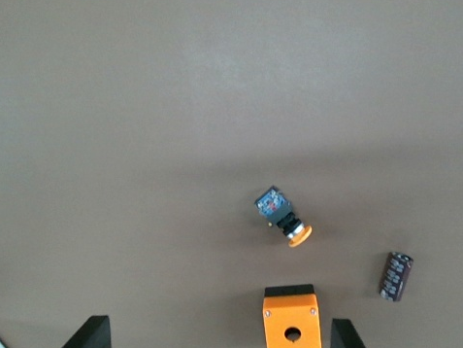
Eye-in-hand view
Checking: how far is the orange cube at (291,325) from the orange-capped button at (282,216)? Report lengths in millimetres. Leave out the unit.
142
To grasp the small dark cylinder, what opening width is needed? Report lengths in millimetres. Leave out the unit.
32
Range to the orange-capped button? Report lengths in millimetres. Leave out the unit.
490
